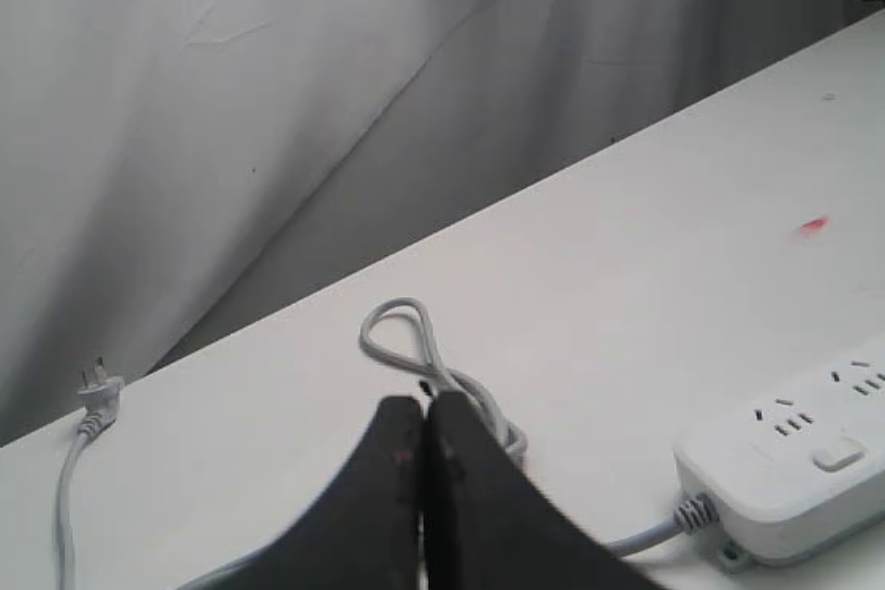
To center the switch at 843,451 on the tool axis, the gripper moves 16.9 centimeters right and 10.6 centimeters down.
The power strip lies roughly 25.3 centimeters from the fingertips.
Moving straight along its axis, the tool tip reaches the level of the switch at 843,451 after 17.0 centimeters.
